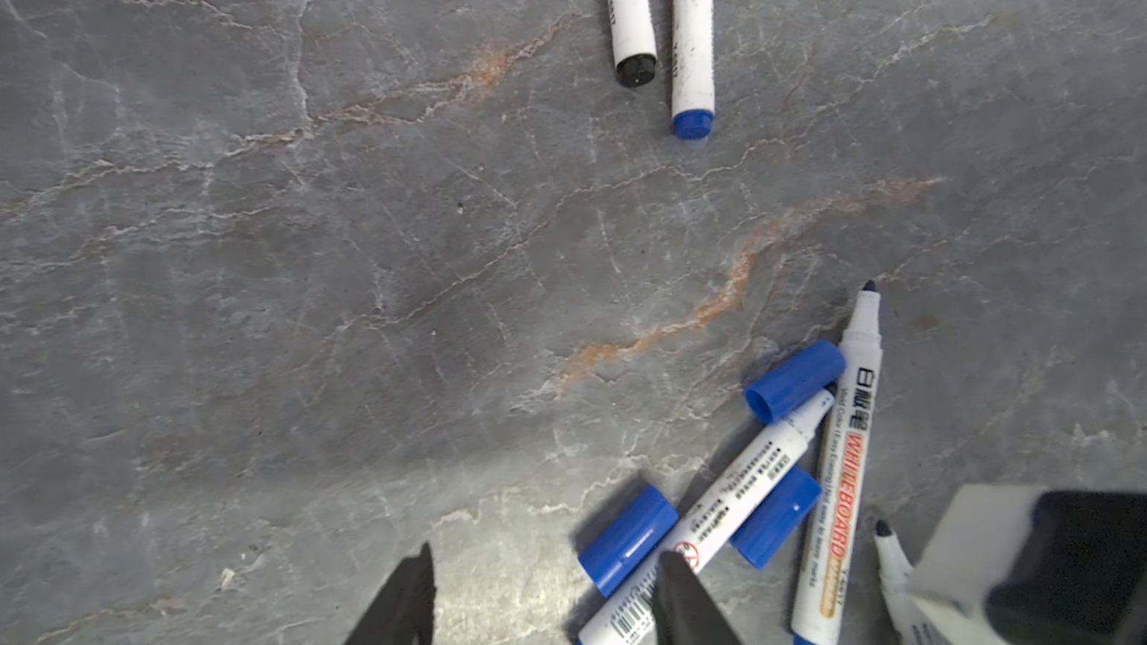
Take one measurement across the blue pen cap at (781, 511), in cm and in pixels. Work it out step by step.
Real size ≈ 3.5 cm
Endpoints: (743, 557), (811, 476)
Apparent size = √((811 − 743)² + (557 − 476)²) = 106 px
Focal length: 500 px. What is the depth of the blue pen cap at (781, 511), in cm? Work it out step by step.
Depth = focal length × real size / apparent size = 500 × 3.5 / 106 = 16.5 cm
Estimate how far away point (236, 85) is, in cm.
16.0
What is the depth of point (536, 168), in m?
0.174
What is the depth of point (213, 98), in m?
0.158
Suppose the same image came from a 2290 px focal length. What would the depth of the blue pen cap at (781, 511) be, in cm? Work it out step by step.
Depth = focal length × real size / apparent size = 2290 × 3.5 / 106 = 75.6 cm
